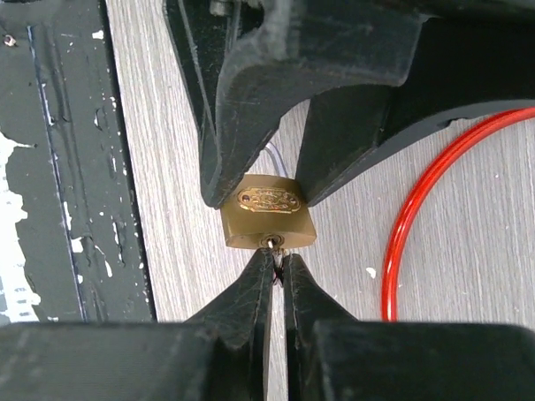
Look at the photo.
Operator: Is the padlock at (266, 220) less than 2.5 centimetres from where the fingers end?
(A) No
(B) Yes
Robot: B
